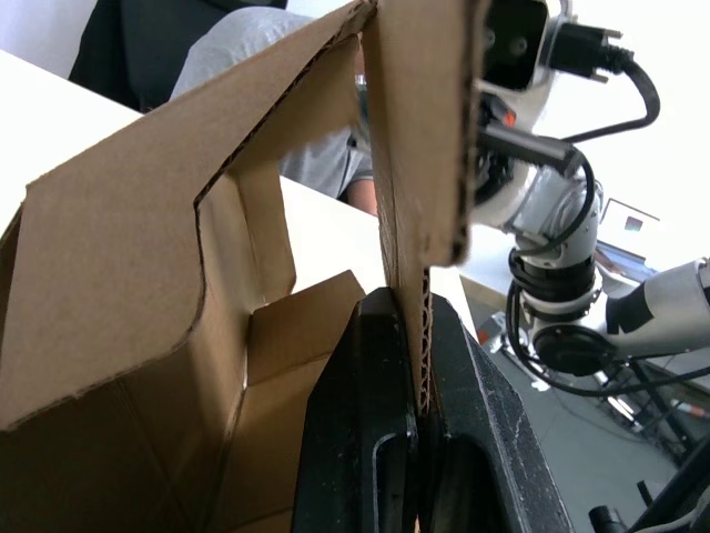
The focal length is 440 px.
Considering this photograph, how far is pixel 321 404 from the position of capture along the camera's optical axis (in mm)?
63

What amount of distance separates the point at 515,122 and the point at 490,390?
0.17 m

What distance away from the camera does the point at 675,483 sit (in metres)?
0.48

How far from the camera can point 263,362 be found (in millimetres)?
154

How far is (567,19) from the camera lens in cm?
17.5

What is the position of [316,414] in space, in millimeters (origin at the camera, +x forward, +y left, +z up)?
(61, 6, -21)

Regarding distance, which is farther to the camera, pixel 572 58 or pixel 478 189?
pixel 478 189

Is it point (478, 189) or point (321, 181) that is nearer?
point (478, 189)

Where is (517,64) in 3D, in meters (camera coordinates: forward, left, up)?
(0.185, -0.069, 0.085)

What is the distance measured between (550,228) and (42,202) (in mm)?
289

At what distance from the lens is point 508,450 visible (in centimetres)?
5.8

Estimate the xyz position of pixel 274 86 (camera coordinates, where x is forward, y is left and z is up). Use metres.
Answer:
(0.058, 0.011, 0.024)

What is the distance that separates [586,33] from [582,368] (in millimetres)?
284

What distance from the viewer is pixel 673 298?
32.1 cm

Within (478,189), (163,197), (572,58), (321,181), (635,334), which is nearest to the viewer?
(163,197)

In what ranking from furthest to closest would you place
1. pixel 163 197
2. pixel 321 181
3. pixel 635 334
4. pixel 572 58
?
1. pixel 321 181
2. pixel 635 334
3. pixel 572 58
4. pixel 163 197

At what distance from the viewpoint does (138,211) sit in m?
0.06

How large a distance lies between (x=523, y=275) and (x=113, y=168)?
12.87 inches

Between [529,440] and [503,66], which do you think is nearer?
[529,440]

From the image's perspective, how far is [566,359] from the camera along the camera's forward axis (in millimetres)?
371

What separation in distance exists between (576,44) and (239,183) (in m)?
0.15

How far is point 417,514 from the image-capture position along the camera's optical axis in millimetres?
63
